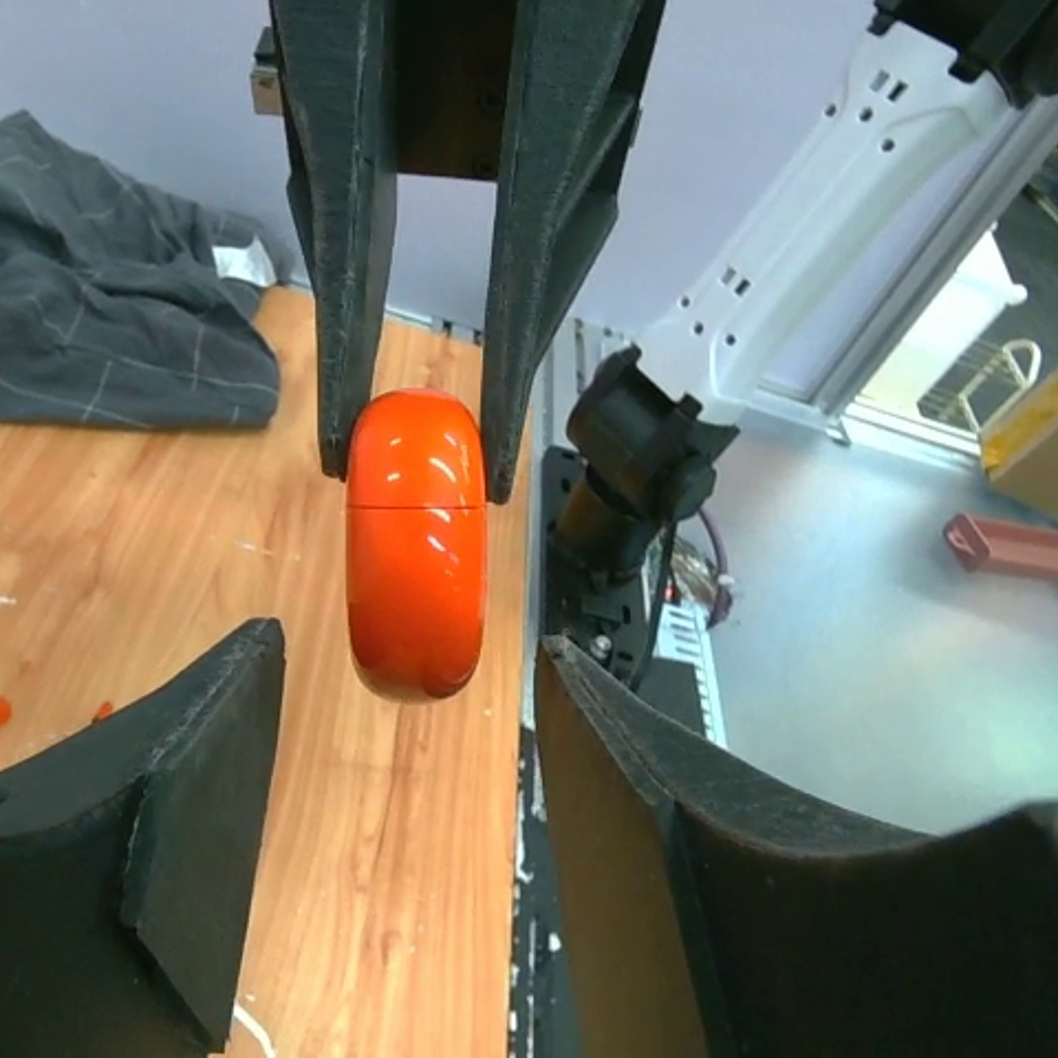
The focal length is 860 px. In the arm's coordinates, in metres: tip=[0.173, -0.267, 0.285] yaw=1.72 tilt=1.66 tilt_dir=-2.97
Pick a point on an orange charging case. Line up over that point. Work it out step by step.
Orange charging case: at (415, 452)
Spot straight below the gripper: (401, 643)
Error right in the image ≈ -0.008 m
Error up in the image ≈ 0.000 m
Image right, in the arm's axes = (cos(yaw), sin(yaw)) = (cos(1.72), sin(1.72)) = (-0.149, 0.989)
Image up, in the arm's axes = (-sin(yaw), cos(yaw)) = (-0.989, -0.149)
Move = error right × image right + error up × image up = -0.008 × (-0.149, 0.989) + 0.000 × (-0.989, -0.149) = (0.001, -0.008) m
Goal = tip + move = (0.173, -0.267) + (0.001, -0.008) = (0.174, -0.275) m
Distance to move = √(0.001² + (-0.008)²) = 0.008 m
Lined up to begin with (within 0.02 m)? 0.008 < 0.02, so yes
